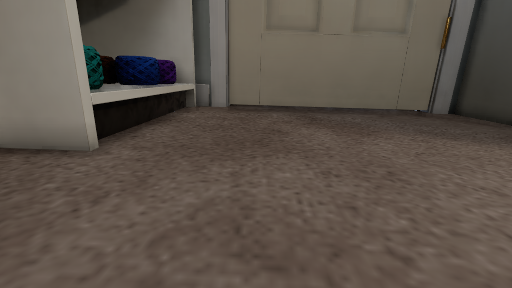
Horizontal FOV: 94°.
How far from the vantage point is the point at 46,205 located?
0.188 metres

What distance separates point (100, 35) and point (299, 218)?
859 mm

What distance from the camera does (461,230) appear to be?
6.74 inches

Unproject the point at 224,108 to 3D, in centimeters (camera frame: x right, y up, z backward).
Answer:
(-10.4, 11.7, -78.7)

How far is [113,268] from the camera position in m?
0.129

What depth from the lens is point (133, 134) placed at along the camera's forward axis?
417mm

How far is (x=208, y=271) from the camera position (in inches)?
5.09

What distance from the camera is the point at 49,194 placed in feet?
0.674

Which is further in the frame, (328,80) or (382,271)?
(328,80)

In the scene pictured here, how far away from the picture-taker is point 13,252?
0.139 m

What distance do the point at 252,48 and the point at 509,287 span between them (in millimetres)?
780

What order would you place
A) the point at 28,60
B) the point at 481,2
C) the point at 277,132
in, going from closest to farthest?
the point at 28,60 → the point at 277,132 → the point at 481,2

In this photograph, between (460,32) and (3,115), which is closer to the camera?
(3,115)

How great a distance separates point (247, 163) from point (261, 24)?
62.4cm

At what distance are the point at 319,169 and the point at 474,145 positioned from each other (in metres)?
0.324

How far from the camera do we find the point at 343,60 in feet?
2.576

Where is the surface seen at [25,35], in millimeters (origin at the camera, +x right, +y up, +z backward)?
(-273, 128, -283)

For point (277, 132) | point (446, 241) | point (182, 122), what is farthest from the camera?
point (182, 122)

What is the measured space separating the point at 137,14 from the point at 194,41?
0.178 meters

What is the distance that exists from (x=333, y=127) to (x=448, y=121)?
37.5cm

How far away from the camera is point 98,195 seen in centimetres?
20.6

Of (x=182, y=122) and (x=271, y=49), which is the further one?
(x=271, y=49)

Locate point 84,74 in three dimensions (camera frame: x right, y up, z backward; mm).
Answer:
(-218, 88, -304)
